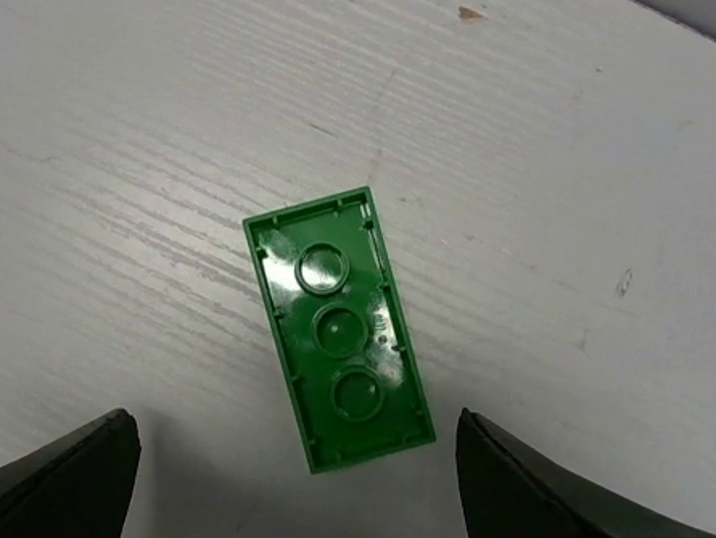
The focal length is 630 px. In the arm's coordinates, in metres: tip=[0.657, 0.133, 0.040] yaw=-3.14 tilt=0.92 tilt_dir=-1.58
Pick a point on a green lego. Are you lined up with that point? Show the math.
Green lego: at (319, 250)
Going straight down, the gripper lands at: (296, 422)
Gap right in the picture ~ 0.005 m
Gap up in the picture ~ 0.043 m
Picture right, in the arm's axes = (cos(yaw), sin(yaw)) = (cos(-3.14), sin(-3.14)) = (-1.000, -0.002)
Picture up, in the arm's axes = (-sin(yaw), cos(yaw)) = (0.002, -1.000)
Move = gap right * picture right + gap up * picture up = 0.005 * (-1.000, -0.002) + 0.043 * (0.002, -1.000) = (-0.005, -0.043) m
Target = tip + move = (0.657, 0.133) + (-0.005, -0.043) = (0.652, 0.090) m
Length of the move = sqrt((-0.005)**2 + (-0.043)**2) = 0.043 m
Lined up (within 0.02 m)? 0.043 >= 0.02, so no
